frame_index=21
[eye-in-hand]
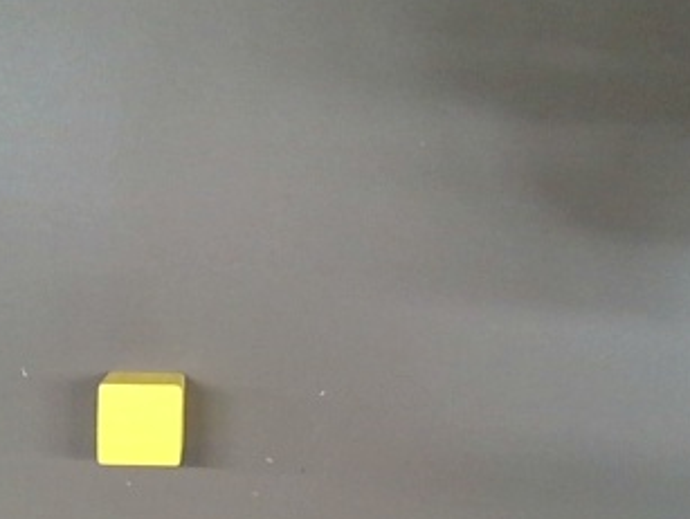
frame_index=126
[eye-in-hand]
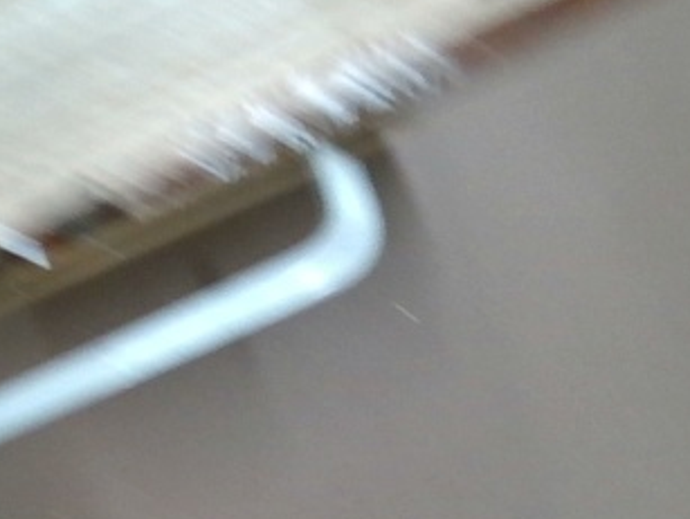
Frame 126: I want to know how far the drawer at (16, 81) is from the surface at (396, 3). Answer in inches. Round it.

5

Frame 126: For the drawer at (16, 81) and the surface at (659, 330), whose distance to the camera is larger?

surface at (659, 330)

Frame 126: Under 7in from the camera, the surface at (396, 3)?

No

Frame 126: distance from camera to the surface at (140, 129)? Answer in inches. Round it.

10

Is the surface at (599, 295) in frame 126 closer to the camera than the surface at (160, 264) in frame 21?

Yes

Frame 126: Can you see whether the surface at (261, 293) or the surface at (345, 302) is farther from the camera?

surface at (345, 302)

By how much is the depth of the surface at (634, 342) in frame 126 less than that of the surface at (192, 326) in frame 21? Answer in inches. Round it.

5

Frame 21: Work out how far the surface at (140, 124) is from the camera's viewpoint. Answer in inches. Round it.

21

